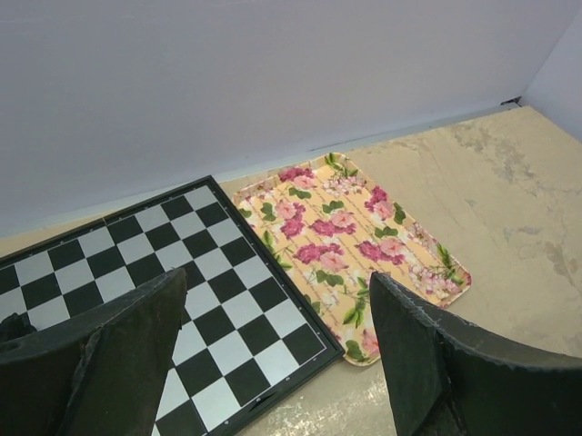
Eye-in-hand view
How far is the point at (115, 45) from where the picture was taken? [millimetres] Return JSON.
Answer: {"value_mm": 380}
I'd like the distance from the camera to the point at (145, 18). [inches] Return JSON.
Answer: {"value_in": 14.7}
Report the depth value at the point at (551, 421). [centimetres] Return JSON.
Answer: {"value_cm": 5.0}
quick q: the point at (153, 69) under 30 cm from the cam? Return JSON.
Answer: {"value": false}
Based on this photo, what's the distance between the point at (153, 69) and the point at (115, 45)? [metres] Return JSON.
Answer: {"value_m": 0.046}
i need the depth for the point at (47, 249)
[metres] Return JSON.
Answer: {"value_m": 0.432}
